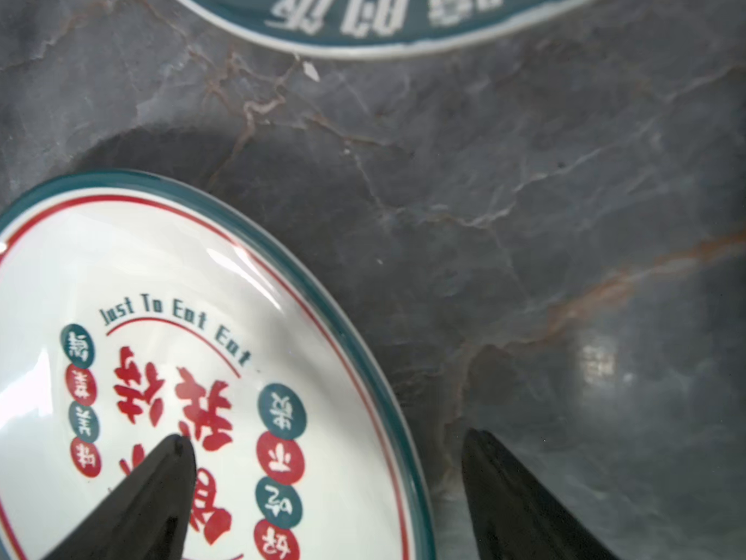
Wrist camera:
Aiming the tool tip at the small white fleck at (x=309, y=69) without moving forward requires 0.007 m to the left and 0.082 m up.
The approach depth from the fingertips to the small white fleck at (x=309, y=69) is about 0.055 m.
